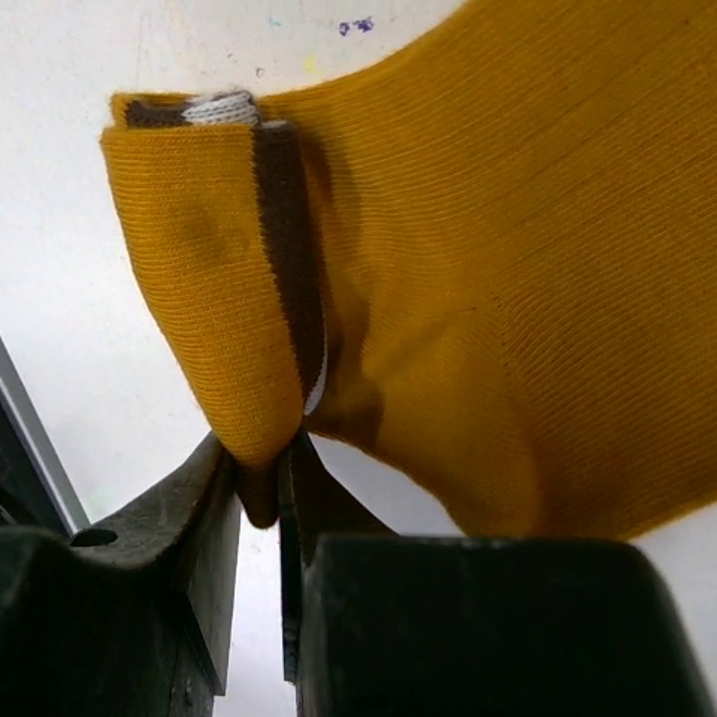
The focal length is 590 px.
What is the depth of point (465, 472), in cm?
12.4
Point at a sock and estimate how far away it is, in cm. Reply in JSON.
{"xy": [507, 208], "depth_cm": 9.5}
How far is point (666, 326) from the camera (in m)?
0.090
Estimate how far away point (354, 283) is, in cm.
12.4
